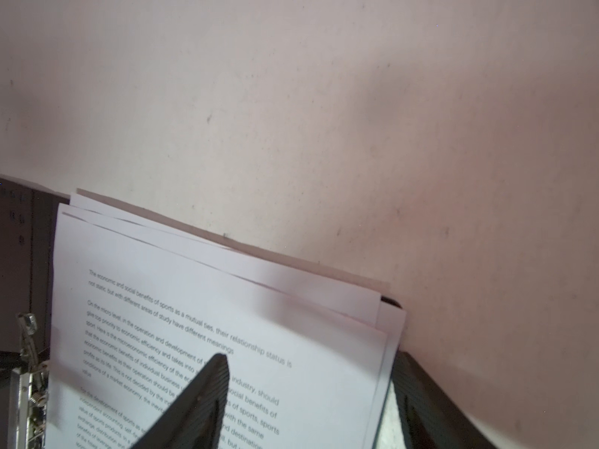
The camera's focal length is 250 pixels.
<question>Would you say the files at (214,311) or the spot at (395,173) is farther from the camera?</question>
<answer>the files at (214,311)</answer>
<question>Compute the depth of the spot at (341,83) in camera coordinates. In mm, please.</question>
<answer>99mm</answer>
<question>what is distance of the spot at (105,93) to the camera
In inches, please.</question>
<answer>6.1in</answer>
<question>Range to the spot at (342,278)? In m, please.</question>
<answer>0.104m</answer>
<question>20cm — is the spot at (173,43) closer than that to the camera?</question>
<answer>yes</answer>
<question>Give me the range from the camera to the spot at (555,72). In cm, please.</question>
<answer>7.4cm</answer>
